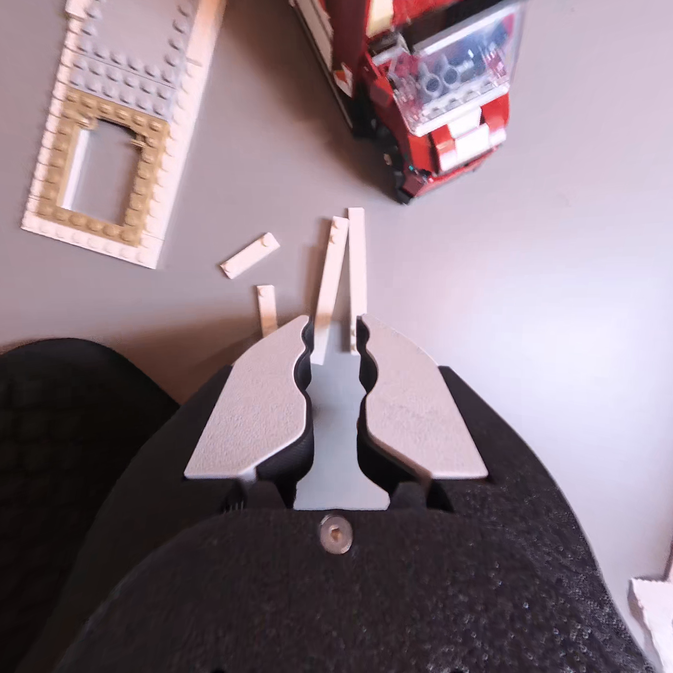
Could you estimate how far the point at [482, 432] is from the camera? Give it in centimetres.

7.2 cm, roughly.

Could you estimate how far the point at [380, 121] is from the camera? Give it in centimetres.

13.4 cm, roughly.

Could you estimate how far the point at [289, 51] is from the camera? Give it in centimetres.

14.8 cm, roughly.

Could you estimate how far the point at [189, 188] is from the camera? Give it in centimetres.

15.0 cm, roughly.

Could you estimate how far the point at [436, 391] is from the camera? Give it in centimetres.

8.5 cm, roughly.

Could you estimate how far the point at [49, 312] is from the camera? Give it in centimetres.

15.0 cm, roughly.

